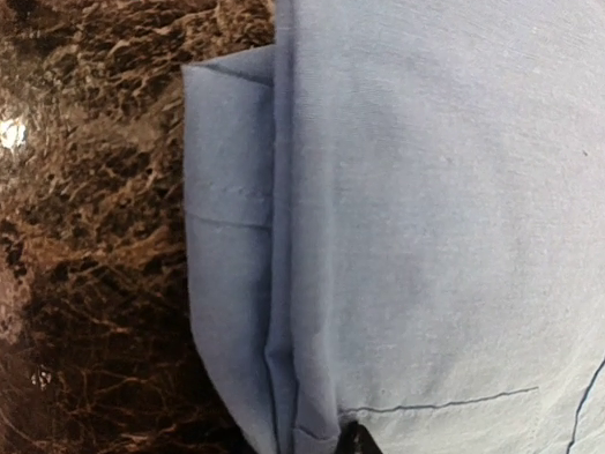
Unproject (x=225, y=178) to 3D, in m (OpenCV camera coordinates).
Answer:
(-0.015, -0.009, 0.076)

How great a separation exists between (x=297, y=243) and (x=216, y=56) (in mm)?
41

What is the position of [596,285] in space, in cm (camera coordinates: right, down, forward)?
(11.2, 2.2, 12.1)

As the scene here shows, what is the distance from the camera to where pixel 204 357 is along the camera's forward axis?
0.263ft

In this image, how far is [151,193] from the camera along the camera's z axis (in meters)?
0.073

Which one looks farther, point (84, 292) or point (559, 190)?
point (559, 190)

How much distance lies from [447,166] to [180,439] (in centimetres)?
9.3

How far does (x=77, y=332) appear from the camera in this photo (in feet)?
0.235

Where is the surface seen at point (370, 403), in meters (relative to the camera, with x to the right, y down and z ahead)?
(0.017, 0.044, 0.091)

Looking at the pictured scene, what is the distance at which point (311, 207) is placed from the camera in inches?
3.13

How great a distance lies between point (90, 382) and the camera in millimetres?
74

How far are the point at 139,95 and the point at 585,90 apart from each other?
13.5 cm

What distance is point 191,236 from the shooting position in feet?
0.251

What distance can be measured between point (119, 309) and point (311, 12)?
7.3cm

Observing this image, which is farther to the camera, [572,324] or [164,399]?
[572,324]

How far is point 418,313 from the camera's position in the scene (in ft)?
0.302

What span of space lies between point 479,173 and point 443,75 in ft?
0.085

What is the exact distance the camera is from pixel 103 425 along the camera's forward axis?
77 mm

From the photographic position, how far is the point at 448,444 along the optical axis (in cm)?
10.5

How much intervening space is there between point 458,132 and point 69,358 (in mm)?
103

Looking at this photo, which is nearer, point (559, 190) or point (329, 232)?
point (329, 232)
